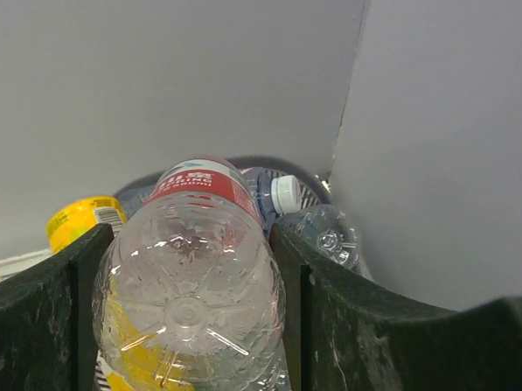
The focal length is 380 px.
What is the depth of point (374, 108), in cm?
50.8
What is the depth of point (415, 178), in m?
0.460
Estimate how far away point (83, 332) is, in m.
0.108
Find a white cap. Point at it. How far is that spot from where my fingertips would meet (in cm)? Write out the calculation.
Where the fingertips would meet: at (190, 230), depth ≈ 14.9 cm
White cap: at (286, 187), depth ≈ 31.8 cm
Forward = object depth - fingertip depth = 31.8 - 14.9 = 16.9 cm
Right of the fingertips ≈ 7.2 cm
Down from the fingertips ≈ -1.5 cm
Total distance = sqrt(forward^2 + right^2 + down^2) = sqrt(16.9^2 + 7.2^2 + (-1.5)^2) = 18.4 cm
